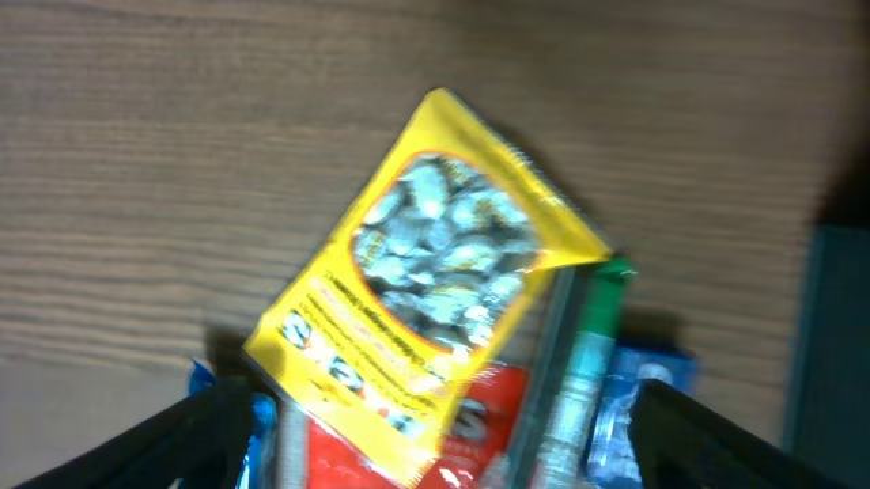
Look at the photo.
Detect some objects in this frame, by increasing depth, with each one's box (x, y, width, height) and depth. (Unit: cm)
yellow snack packet: [245, 88, 367, 398], 20.4 cm
green tube: [507, 257, 128, 232], 21.3 cm
blue wrapper: [585, 346, 111, 143], 22.0 cm
red snack packet: [307, 365, 220, 124], 22.8 cm
blue packet: [188, 360, 89, 129], 23.0 cm

